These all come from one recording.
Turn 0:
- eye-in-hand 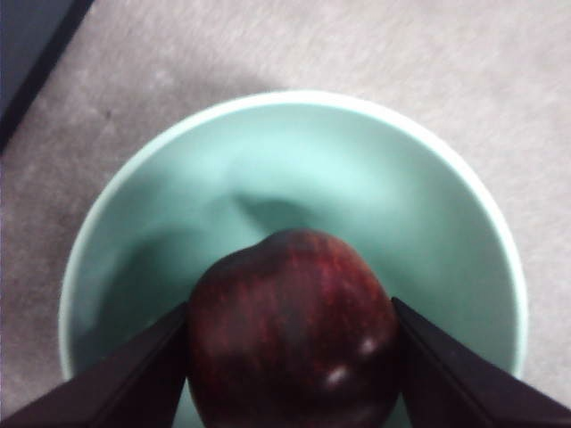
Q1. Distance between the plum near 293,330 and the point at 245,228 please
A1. 71 mm

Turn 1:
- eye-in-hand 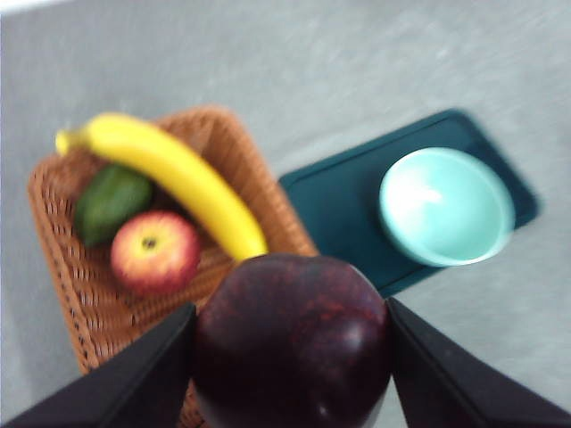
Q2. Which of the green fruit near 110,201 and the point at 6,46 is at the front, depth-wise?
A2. The green fruit near 110,201

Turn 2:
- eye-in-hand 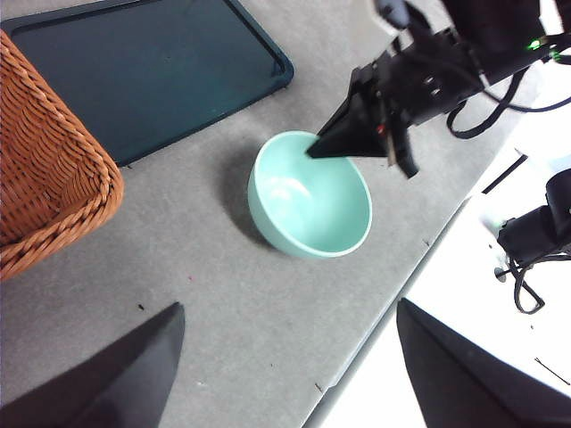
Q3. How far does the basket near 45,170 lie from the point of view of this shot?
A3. 297 mm

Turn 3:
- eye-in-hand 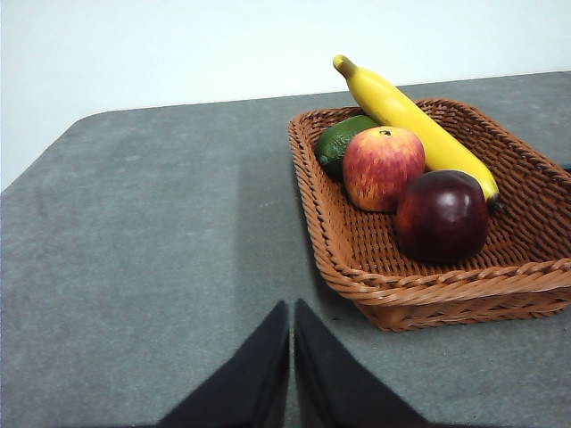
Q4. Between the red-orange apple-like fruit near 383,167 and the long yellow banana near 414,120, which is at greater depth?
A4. The long yellow banana

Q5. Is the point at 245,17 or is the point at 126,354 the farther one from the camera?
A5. The point at 245,17

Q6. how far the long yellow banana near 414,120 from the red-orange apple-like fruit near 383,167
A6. 90 mm

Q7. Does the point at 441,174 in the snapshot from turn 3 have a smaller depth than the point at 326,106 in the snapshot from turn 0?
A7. Nope

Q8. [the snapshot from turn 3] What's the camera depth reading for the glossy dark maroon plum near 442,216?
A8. 262 mm

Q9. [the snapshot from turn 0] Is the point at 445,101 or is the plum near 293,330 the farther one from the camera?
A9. The point at 445,101

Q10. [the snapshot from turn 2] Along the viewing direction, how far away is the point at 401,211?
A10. 479 mm

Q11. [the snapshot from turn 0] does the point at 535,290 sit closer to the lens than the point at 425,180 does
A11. Nope

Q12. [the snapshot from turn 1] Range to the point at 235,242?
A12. 356 mm

